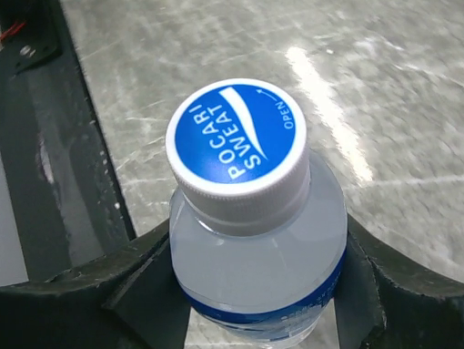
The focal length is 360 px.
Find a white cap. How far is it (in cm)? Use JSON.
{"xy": [237, 135], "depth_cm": 7.2}
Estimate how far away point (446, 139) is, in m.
0.314
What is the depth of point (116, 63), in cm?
41.3
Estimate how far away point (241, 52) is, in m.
0.380
